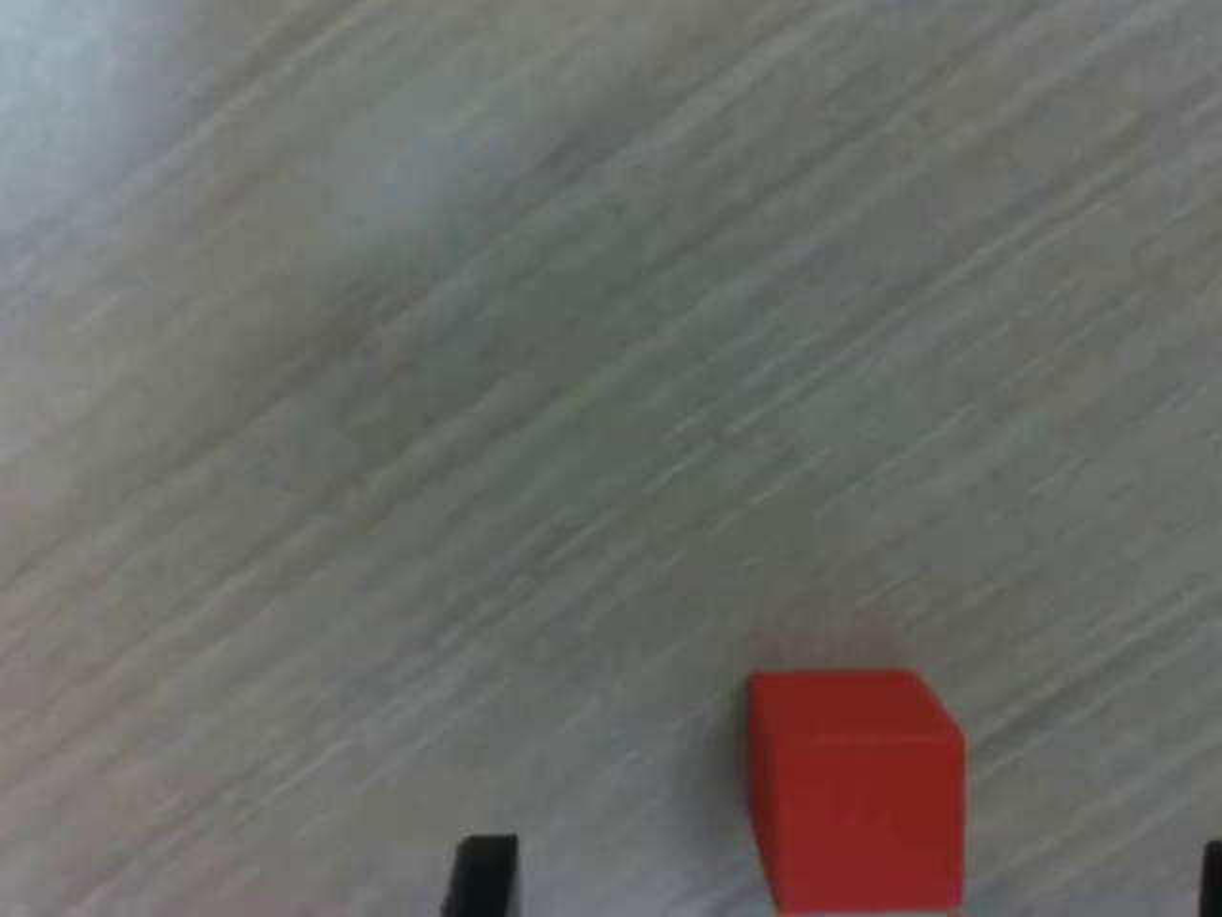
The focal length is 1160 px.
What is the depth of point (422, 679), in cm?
18.1
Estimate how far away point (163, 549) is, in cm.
17.7
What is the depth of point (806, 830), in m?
0.16
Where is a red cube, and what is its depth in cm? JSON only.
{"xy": [854, 788], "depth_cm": 15.6}
